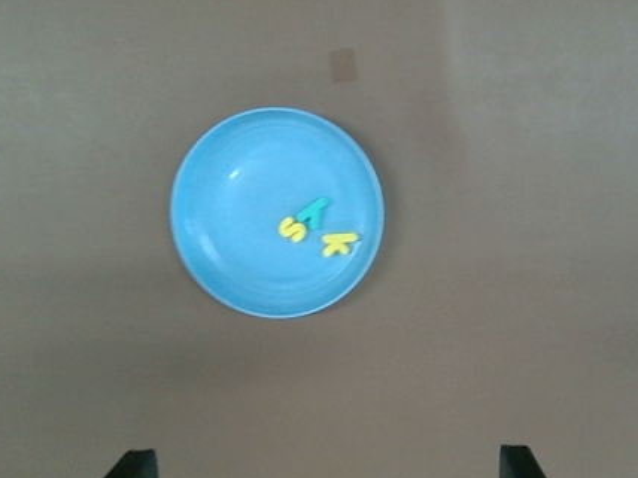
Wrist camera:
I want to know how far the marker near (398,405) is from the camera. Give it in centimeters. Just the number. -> Not in this picture.
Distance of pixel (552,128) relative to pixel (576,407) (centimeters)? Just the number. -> 28.1
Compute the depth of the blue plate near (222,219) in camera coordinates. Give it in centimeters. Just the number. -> 56.6
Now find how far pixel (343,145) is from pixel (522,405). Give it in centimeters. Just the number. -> 31.7
